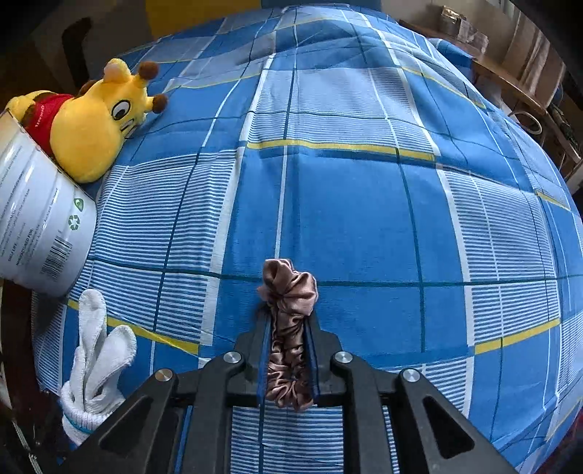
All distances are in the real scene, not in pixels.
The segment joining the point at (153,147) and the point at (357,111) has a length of 20.6 centimeters.
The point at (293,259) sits 13.2 centimeters from the camera.
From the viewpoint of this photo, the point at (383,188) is 14.4 centimeters away.
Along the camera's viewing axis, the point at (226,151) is 16.7 centimeters out.
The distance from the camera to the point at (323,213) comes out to 14.1 centimeters.
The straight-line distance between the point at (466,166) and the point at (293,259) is 18.4 centimeters.
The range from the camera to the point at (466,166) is 14.6 centimeters.
